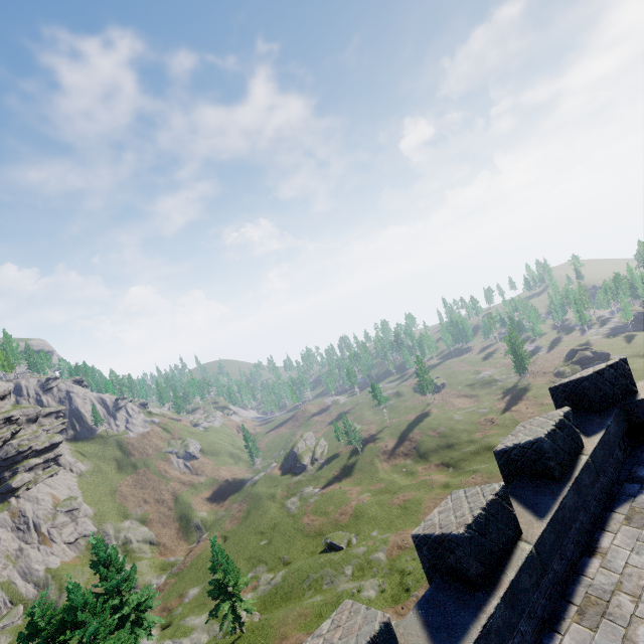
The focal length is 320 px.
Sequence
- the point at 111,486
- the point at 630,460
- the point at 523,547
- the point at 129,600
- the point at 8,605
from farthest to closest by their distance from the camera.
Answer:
the point at 111,486 > the point at 8,605 > the point at 129,600 > the point at 630,460 > the point at 523,547

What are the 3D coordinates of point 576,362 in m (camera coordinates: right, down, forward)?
(60.76, 9.75, 77.00)

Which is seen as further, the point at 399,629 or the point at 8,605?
the point at 8,605

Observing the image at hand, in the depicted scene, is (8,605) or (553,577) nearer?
(553,577)

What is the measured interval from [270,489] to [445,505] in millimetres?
76531

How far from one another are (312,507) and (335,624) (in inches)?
2532

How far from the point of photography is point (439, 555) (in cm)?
521

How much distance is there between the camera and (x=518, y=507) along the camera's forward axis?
5953mm

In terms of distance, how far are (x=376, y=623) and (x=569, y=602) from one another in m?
3.63

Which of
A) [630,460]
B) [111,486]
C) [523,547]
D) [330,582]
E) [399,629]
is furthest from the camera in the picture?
[111,486]

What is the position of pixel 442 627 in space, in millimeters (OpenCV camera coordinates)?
(1656, 4205, 4434)

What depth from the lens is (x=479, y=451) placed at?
6047cm

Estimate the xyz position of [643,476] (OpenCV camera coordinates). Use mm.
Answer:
(6907, 3318, 6918)

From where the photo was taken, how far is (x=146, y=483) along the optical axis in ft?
257

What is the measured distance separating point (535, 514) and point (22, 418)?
3677 inches

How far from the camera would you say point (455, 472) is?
194 ft

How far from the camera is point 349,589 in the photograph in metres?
35.0

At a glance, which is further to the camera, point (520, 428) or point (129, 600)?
point (129, 600)

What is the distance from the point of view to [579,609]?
500 centimetres

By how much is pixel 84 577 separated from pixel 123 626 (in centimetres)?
3906

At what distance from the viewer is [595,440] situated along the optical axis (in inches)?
274

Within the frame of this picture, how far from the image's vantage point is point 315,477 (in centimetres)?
7231

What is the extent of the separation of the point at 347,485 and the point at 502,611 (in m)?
68.2
